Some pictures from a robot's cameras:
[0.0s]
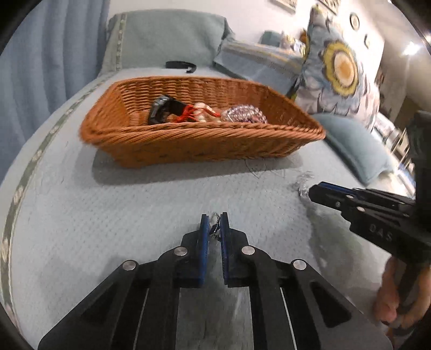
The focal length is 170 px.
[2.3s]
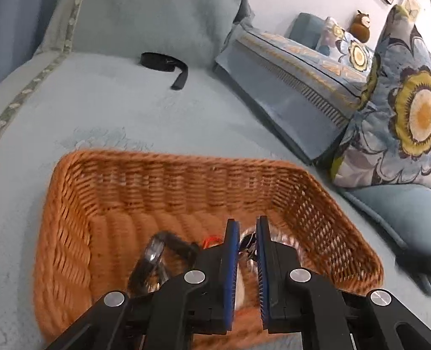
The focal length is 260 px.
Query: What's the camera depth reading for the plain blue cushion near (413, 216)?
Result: About 36.2 cm
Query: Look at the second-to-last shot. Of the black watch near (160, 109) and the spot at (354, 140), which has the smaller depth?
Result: The black watch near (160, 109)
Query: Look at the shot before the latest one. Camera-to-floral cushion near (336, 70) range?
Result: About 29.5 cm
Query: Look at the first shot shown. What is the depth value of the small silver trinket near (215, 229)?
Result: About 12.6 cm
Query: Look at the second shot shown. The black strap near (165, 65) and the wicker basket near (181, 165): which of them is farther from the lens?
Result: The black strap
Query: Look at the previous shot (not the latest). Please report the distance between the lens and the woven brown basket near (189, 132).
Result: About 12.2 cm
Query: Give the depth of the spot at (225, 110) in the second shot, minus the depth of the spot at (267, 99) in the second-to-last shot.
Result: 37.8 cm
